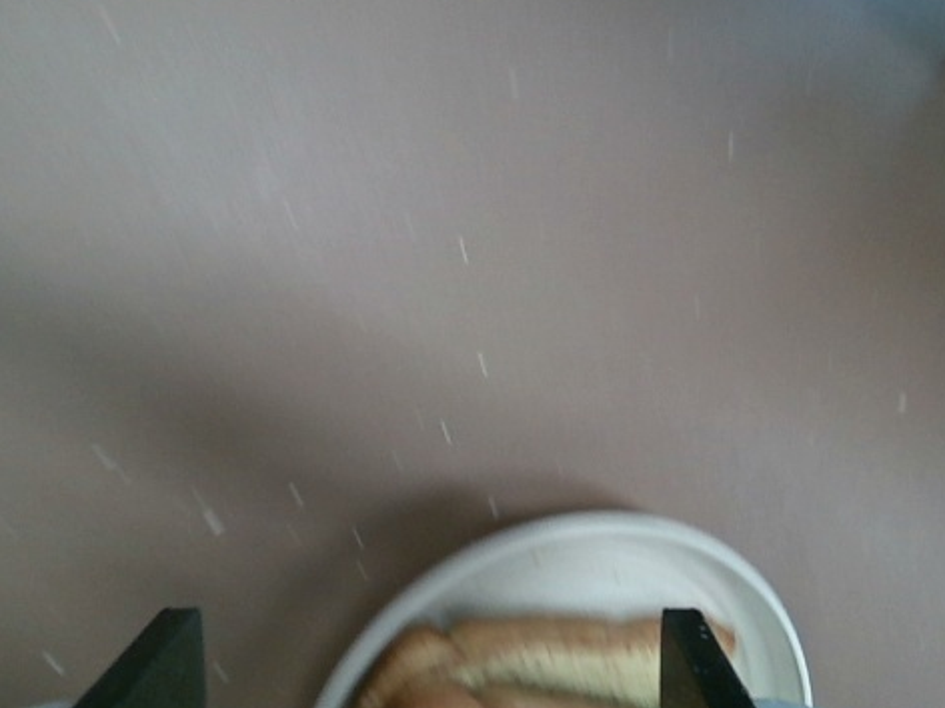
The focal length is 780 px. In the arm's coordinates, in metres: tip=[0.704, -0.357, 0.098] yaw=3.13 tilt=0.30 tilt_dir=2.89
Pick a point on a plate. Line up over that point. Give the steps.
Plate: pixel (581, 563)
Spot straight below the gripper: (362, 462)
Error right in the picture ≈ 0.079 m
Error up in the picture ≈ -0.045 m
Picture right, in the arm's axes = (cos(yaw), sin(yaw)) = (cos(3.13), sin(3.13)) = (-1.000, 0.012)
Picture up, in the arm's axes = (-sin(yaw), cos(yaw)) = (-0.012, -1.000)
Move = error right × picture right + error up × picture up = 0.079 × (-1.000, 0.012) + (-0.045) × (-0.012, -1.000) = (-0.078, 0.046) m
New position = tip + move = (0.704, -0.357) + (-0.078, 0.046) = (0.626, -0.311) m
Length of the move = √((-0.078)² + 0.046²) = 0.091 m
Lined up before moving (within 0.02 m)? 0.091 ≥ 0.02, so no
